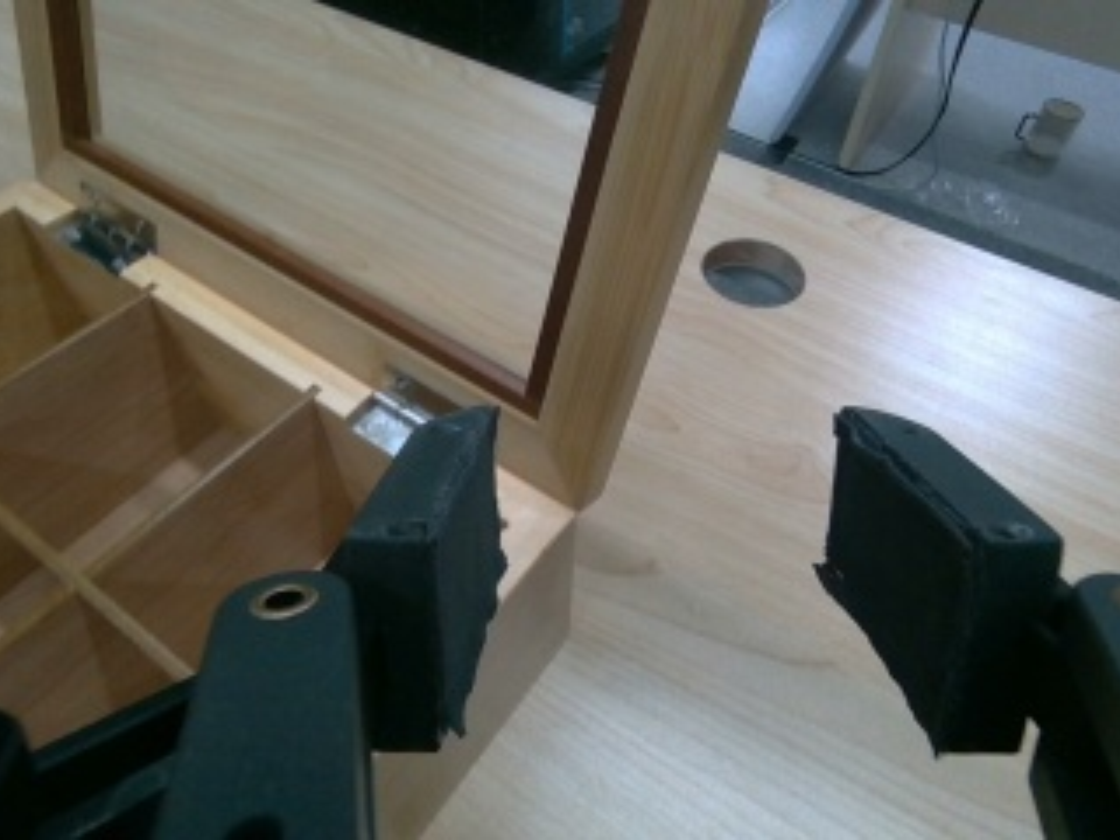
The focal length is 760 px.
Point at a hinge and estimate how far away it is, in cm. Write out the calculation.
Location: (103, 232)
Edge pixels: (94, 257), (125, 206)
Size in pixels = √((125 − 94)² + (257 − 206)²) = 60 px
Actual size ≈ 1.9 cm
Distance from the camera = focal length × actual size ÷ size in pixels = 760 × 1.9 ÷ 60 = 24.1 cm
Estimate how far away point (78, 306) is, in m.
0.279
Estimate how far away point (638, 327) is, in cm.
16.5
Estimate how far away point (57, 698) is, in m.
0.177
